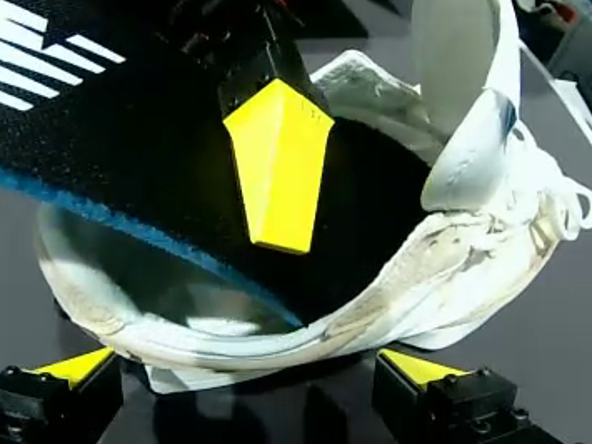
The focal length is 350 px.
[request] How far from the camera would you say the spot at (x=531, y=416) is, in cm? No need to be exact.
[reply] Approximately 17cm.
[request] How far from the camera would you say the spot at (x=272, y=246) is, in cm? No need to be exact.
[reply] Approximately 9cm.
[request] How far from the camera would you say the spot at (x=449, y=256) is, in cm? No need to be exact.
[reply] Approximately 11cm.
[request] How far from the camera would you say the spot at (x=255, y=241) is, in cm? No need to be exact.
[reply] Approximately 8cm.
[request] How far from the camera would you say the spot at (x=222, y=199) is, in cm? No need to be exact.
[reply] Approximately 8cm.
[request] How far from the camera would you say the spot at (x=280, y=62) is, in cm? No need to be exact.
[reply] Approximately 9cm.
